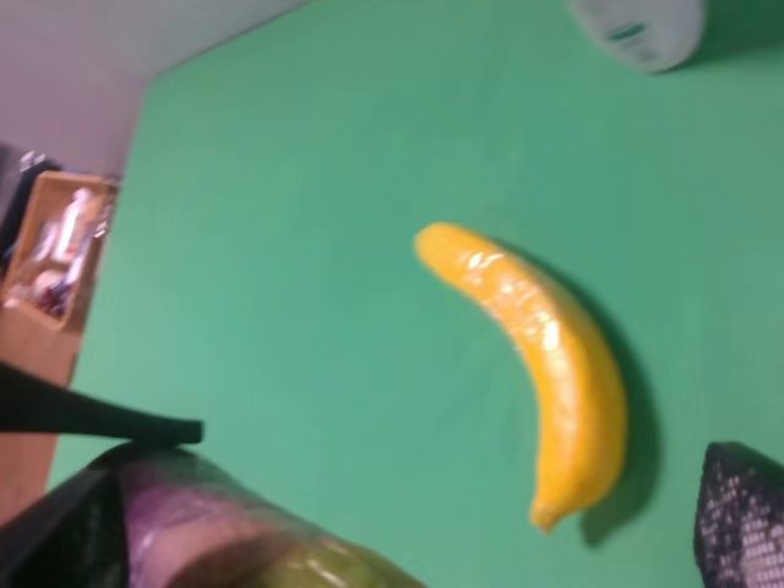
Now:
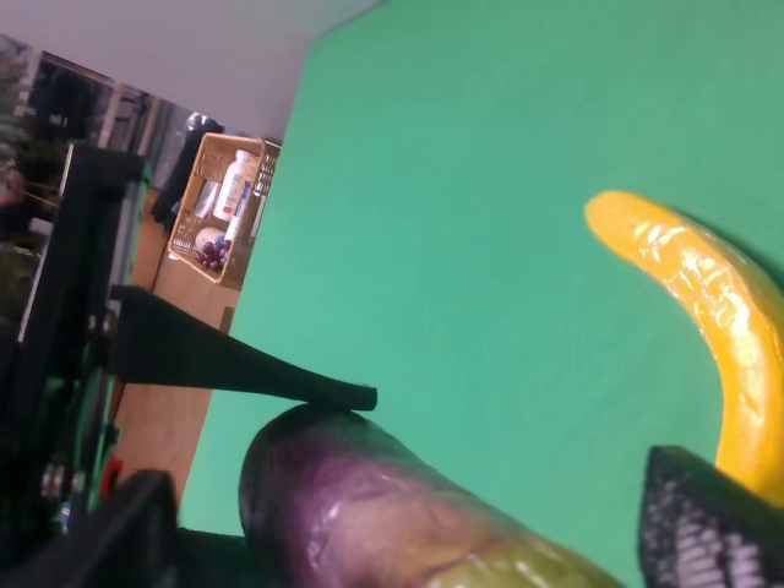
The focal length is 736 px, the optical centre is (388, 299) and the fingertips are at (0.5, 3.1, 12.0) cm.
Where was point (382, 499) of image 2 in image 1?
[193, 523]
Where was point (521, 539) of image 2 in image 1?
[316, 541]
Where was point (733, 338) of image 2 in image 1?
[545, 352]
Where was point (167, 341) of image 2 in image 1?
out of view
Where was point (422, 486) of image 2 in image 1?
[233, 507]
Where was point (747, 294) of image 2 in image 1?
[555, 312]
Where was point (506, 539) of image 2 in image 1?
[302, 543]
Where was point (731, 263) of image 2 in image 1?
[541, 285]
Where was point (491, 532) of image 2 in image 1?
[289, 538]
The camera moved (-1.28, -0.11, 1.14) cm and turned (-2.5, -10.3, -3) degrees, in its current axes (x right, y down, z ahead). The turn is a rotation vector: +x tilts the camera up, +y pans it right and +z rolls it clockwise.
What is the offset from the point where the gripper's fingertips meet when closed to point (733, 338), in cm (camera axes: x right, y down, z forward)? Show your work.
Same point in image 1: (545, 352)
Lens distortion: too large to triangulate
Depth: about 30.4 cm
Right of the camera: about 14.0 cm
Down from the camera: about 1.6 cm
Offset = (right, down, depth) - fingertips = (14.0, 1.6, 30.4) - (0.5, 3.1, 12.0) = (13.5, -1.5, 18.4) cm
Would the fingertips close on that exact spot? no
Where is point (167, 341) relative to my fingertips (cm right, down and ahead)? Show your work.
Same point in image 1: out of view, so can't triangulate
Depth: about 18.7 cm
Right of the camera = (x - centre x) * depth / focal length = (167 - 388) * 18.7 / 736 = -5.6 cm
Down from the camera = (y - centre y) * depth / focal length = (341 - 299) * 18.7 / 736 = 1.1 cm
Offset = (right, down, depth) - fingertips = (-5.6, 1.1, 18.7) - (0.5, 3.1, 12.0) = (-6.1, -2.0, 6.7) cm
Would the fingertips close on that exact spot? no
